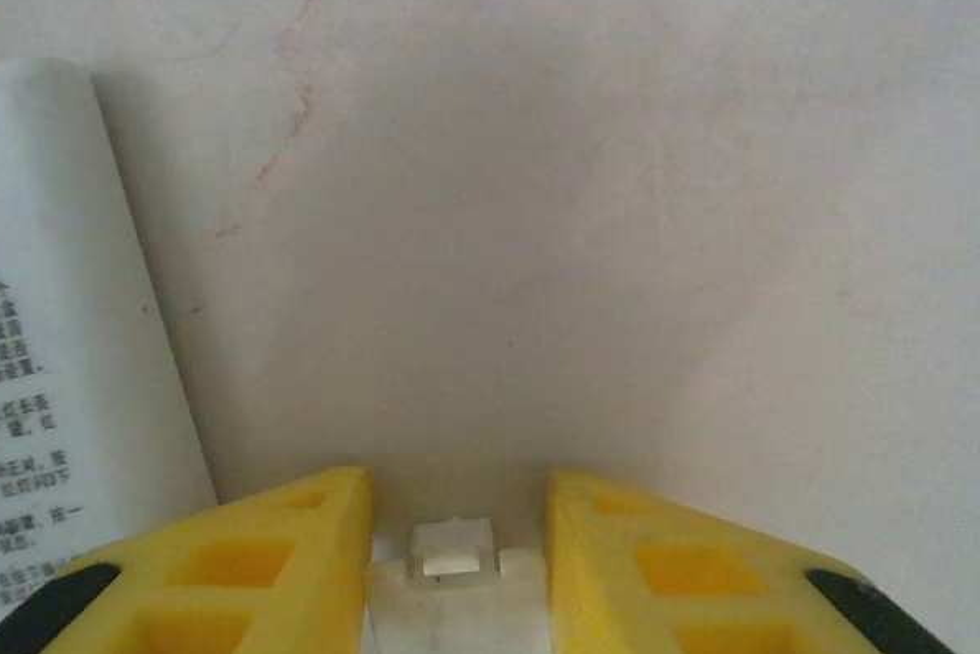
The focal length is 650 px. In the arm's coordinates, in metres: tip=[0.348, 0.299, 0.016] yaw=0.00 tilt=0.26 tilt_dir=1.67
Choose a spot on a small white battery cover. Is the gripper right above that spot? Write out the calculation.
Small white battery cover: at (453, 574)
Spot straight below the gripper: (459, 499)
Gap right in the image ≈ 0.000 m
Gap up in the image ≈ -0.006 m
Image right, in the arm's axes = (cos(yaw), sin(yaw)) = (cos(0.00), sin(0.00)) = (1.000, 0.000)
Image up, in the arm's axes = (-sin(yaw), cos(yaw)) = (0.000, 1.000)
Move = gap right × image right + gap up × image up = 0.000 × (1.000, 0.000) + (-0.006) × (0.000, 1.000) = (0.000, -0.006) m
New position = tip + move = (0.348, 0.299) + (0.000, -0.006) = (0.348, 0.293) m
Distance to move = √(0.000² + (-0.006)²) = 0.006 m
Lined up (within 0.02 m)? 0.006 < 0.02, so yes
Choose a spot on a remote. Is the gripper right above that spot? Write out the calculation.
Remote: at (25, 369)
Spot straight below the gripper: (459, 499)
Gap right in the image ≈ -0.049 m
Gap up in the image ≈ 0.026 m
Image right, in the arm's axes = (cos(yaw), sin(yaw)) = (cos(0.00), sin(0.00)) = (1.000, 0.000)
Image up, in the arm's axes = (-sin(yaw), cos(yaw)) = (0.000, 1.000)
Move = gap right × image right + gap up × image up = -0.049 × (1.000, 0.000) + 0.026 × (0.000, 1.000) = (-0.049, 0.026) m
New position = tip + move = (0.348, 0.299) + (-0.049, 0.026) = (0.299, 0.325) m
Distance to move = √((-0.049)² + 0.026²) = 0.055 m
Lined up (within 0.02 m)? 0.055 ≥ 0.02, so no
